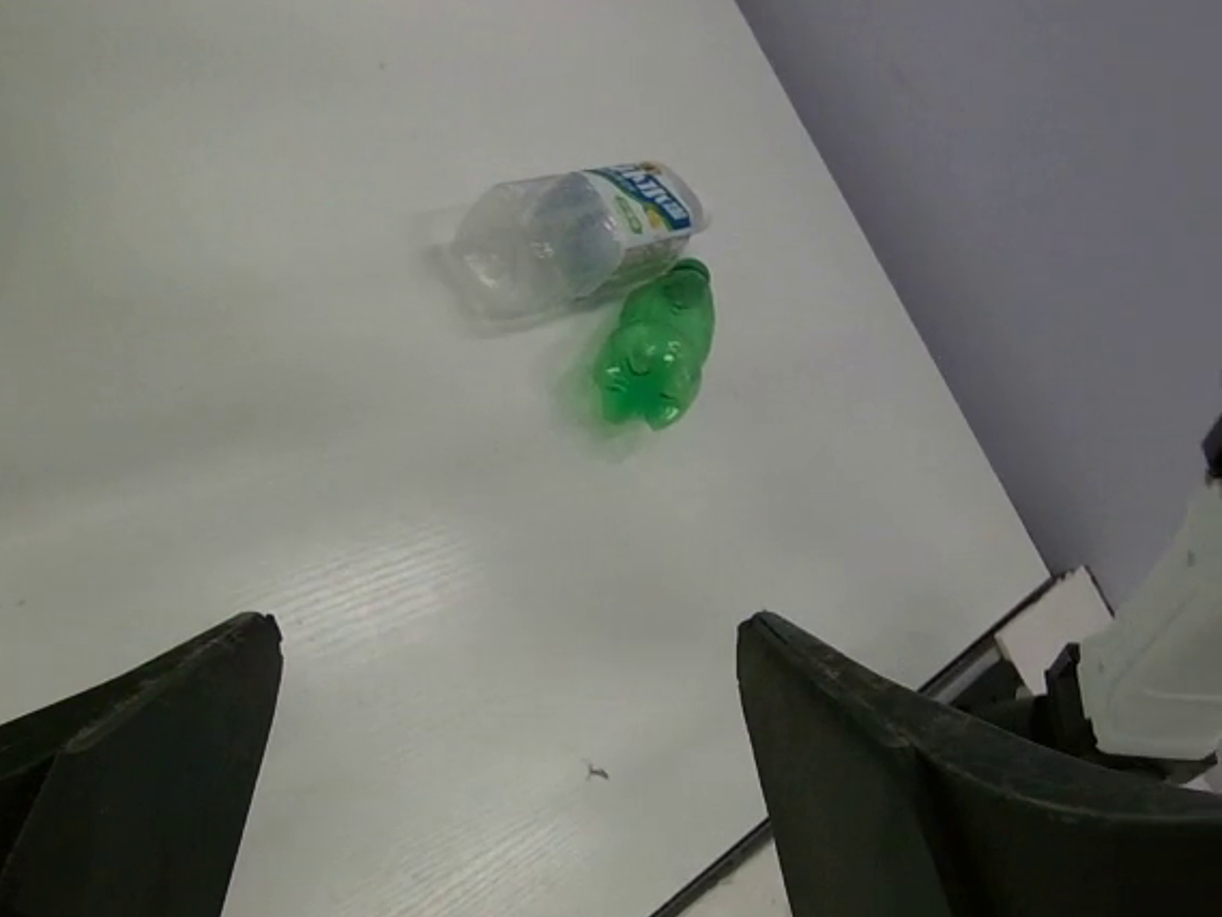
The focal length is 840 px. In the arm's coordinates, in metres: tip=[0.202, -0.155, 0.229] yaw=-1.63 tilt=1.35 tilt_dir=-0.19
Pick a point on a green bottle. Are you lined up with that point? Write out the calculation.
Green bottle: at (651, 364)
Going straight down, the gripper lands at: (227, 769)
Error right in the picture ≈ 0.183 m
Error up in the picture ≈ 0.223 m
Picture right, in the arm's axes = (cos(yaw), sin(yaw)) = (cos(-1.63), sin(-1.63)) = (-0.059, -0.998)
Picture up, in the arm's axes = (-sin(yaw), cos(yaw)) = (0.998, -0.059)
Move = error right · picture right + error up · picture up = 0.183 · (-0.059, -0.998) + 0.223 · (0.998, -0.059) = (0.212, -0.196) m
Goal = tip + move = (0.202, -0.155) + (0.212, -0.196) = (0.414, -0.351) m
Distance to move = √(0.212² + (-0.196)²) = 0.289 m
Lined up (within 0.02 m)? 0.289 ≥ 0.02, so no
